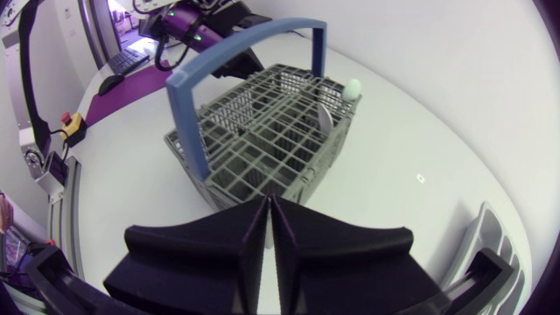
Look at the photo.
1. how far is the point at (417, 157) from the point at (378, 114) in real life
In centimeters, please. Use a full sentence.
The point at (378, 114) and the point at (417, 157) are 13.9 centimeters apart.
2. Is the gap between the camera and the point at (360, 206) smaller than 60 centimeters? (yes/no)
yes
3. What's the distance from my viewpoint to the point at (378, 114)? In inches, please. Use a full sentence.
Seen from the camera, the point at (378, 114) lies at a depth of 16.3 inches.
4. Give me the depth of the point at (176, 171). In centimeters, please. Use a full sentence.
The depth of the point at (176, 171) is 31.2 centimeters.
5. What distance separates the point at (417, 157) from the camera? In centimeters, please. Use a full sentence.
The point at (417, 157) is at a depth of 32.6 centimeters.
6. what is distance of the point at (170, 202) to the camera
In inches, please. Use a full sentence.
In this image, the depth of the point at (170, 202) is roughly 10.7 inches.
